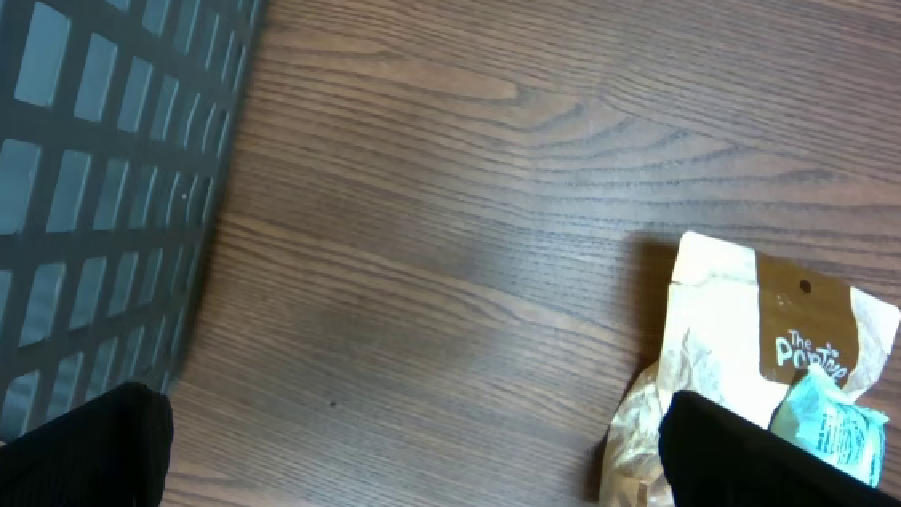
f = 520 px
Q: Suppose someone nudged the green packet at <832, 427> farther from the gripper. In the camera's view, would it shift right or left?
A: Right.
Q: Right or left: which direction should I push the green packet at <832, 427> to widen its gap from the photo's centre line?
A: Right.
